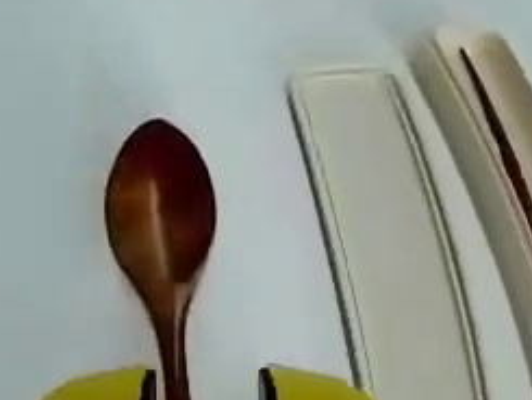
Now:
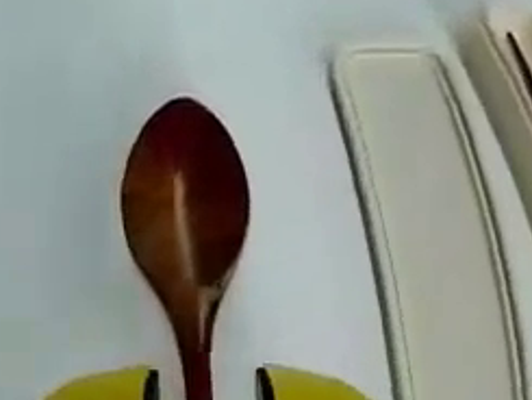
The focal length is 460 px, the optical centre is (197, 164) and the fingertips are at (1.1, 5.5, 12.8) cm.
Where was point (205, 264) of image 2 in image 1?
[178, 266]
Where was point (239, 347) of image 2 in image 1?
[210, 341]
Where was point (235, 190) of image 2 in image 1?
[204, 200]
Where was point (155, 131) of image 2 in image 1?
[133, 148]
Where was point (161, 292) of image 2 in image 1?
[142, 292]
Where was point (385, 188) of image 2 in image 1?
[340, 198]
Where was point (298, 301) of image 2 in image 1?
[262, 299]
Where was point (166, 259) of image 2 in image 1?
[144, 262]
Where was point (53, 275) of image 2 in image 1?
[44, 280]
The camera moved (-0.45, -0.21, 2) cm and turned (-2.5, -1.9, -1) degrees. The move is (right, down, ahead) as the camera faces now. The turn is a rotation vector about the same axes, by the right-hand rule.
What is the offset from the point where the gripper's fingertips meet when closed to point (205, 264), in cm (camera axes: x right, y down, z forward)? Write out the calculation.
Match in image 1: (178, 266)
Lens distortion: small
With the camera's turn undone = (178, 266) rotated by (2.5, 1.9, 1) degrees = (192, 245)
Shift in y = 245 − 264 = -19 px
Pixels from centre = 245 − 164 = 81 px
Depth = (focal length × move down − pixels from centre × move ahead) ÷ shift = (460 × (-0.21) − 81 × 2) ÷ (-19) = (-96.6 − 162) ÷ (-19) = -258.6 ÷ (-19) = 13.6 cm
Right of the camera = (x − centre x) × depth ÷ focal length = (205 − 197) × 13.6 ÷ 460 = 0.2 cm
Down from the camera = (y − centre y) × depth ÷ focal length = (264 − 164) × 13.6 ÷ 460 = 3.0 cm
Offset = (right, down, depth) − fingertips = (0.2, 3.0, 13.6) − (1.1, 5.5, 12.8) = (-0.9, -2.5, 0.8) cm
Between the fingers? no
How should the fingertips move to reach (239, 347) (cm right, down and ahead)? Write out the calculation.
Match in image 1: (210, 341)
Lens distortion: significant, but it mostly cancels in the depth
With the camera's turn undone = (210, 341) rotated by (2.5, 1.9, 1) degrees = (222, 319)
Shift in y = 319 − 347 = -28 px
Pixels from centre = 319 − 164 = 155 px
Depth = (focal length × move down − pixels from centre × move ahead) ÷ shift = (460 × (-0.21) − 155 × 2) ÷ (-28) = (-96.6 − 310) ÷ (-28) = -406.6 ÷ (-28) = 14.5 cm
Right of the camera ≈ 1.4 cm
Down from the camera ≈ 6.1 cm
Offset = (right, down, depth) − fingertips = (1.4, 6.1, 14.5) − (1.1, 5.5, 12.8) = (0.3, 0.6, 1.7) cm
Between the fingers? no
